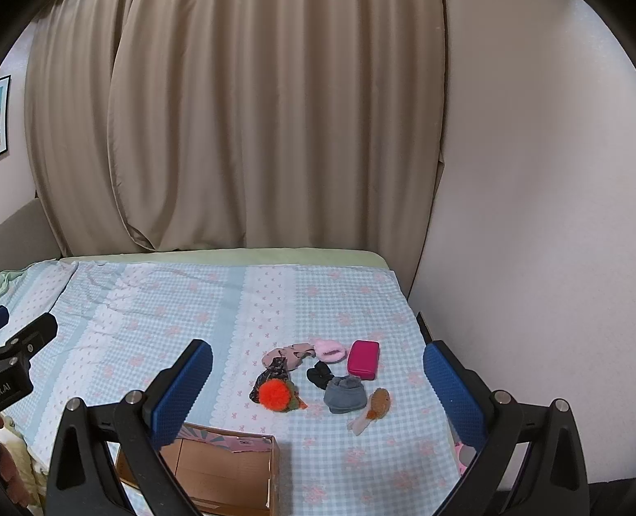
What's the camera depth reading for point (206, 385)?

The depth is 507 mm.

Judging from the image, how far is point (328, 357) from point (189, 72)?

1083 mm or so.

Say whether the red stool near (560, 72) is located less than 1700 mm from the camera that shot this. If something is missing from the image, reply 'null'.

null

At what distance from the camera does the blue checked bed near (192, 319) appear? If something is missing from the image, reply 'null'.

It's about 682 mm away.

